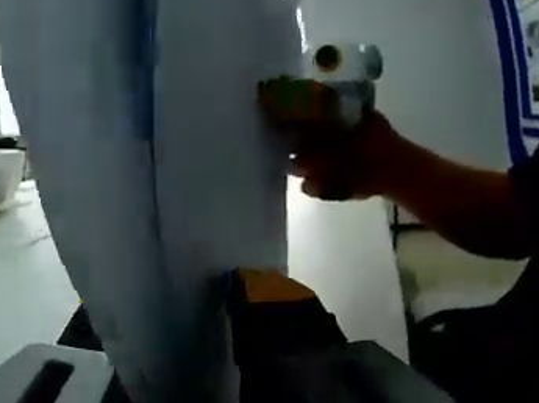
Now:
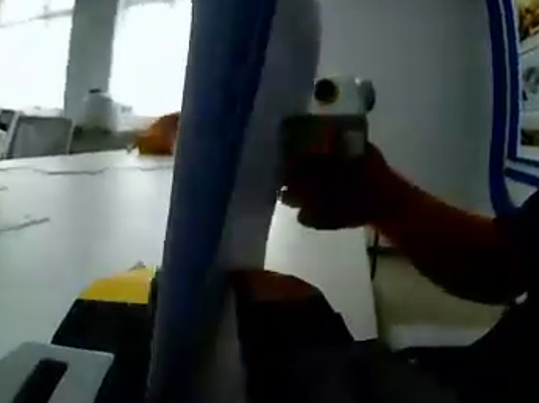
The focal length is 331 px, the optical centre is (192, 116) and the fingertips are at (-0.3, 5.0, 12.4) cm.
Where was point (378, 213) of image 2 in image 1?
[389, 178]
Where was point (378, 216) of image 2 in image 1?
[390, 181]
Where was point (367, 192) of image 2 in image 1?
[374, 159]
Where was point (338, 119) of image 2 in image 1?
[335, 84]
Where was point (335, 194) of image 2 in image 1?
[341, 164]
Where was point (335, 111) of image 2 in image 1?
[336, 78]
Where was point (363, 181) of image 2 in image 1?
[367, 148]
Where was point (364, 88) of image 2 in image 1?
[369, 54]
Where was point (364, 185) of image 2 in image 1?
[369, 151]
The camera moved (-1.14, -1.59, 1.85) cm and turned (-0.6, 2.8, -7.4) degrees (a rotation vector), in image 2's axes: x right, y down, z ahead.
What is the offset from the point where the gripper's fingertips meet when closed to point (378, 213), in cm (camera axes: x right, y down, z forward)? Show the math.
In image 1: (389, 178)
Lens distortion: too large to triangulate
Estimated depth ≈ 29.4 cm
Right of the camera ≈ 19.4 cm
Down from the camera ≈ 10.1 cm
From the fingertips = (right, down, depth) − fingertips = (19.4, 10.1, 29.4) − (-0.3, 5.0, 12.4) = (19.7, 5.1, 17.0) cm
If I closed now, would that point be between the fingertips? no
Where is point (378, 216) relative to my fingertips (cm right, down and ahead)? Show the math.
In image 1: (390, 181)
Lens distortion: too large to triangulate
Estimated depth ≈ 29.6 cm
Right of the camera ≈ 19.6 cm
Down from the camera ≈ 10.5 cm
From the fingertips = (right, down, depth) − fingertips = (19.6, 10.5, 29.6) − (-0.3, 5.0, 12.4) = (19.9, 5.5, 17.2) cm
If I closed now, would that point be between the fingertips? no
